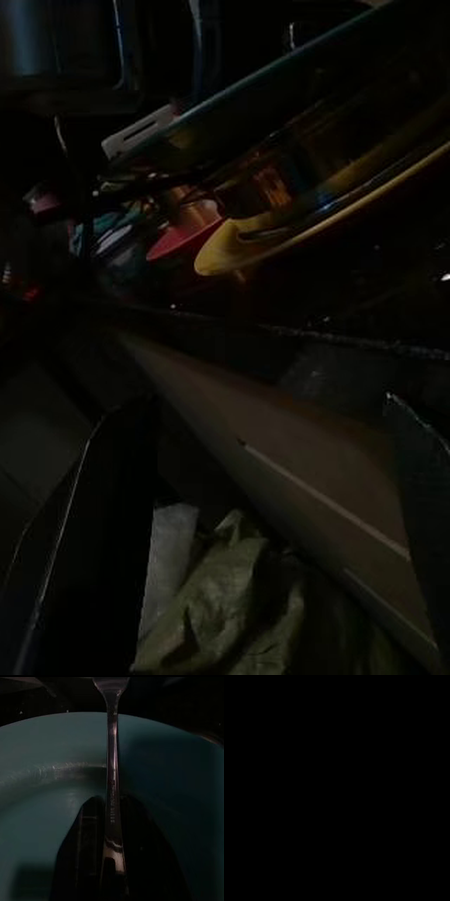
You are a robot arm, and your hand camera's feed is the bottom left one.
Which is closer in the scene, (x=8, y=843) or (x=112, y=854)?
(x=112, y=854)

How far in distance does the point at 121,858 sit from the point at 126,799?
2.7 cm

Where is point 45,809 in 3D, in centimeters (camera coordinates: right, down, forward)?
(-3.7, 1.1, 12.4)

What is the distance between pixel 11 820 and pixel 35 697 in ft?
0.415

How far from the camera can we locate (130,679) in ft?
0.413

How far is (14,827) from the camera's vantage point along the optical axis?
0.120 m

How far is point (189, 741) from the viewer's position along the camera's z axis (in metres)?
0.111

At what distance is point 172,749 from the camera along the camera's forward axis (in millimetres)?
112

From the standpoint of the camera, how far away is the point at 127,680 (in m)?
0.124

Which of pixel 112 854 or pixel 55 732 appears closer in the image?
pixel 112 854

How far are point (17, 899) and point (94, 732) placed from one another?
0.091 m

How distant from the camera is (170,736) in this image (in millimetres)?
113

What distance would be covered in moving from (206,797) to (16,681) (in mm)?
178

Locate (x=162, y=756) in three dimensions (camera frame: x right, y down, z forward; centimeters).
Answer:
(2.5, -1.6, 11.3)

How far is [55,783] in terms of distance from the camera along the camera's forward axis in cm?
12.3

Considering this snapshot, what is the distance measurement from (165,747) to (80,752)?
43mm

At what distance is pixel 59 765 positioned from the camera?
0.120 metres

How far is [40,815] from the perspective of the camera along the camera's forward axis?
12.3 centimetres

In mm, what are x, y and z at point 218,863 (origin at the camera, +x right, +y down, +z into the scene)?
(47, 33, 107)

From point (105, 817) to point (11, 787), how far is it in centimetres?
6.1
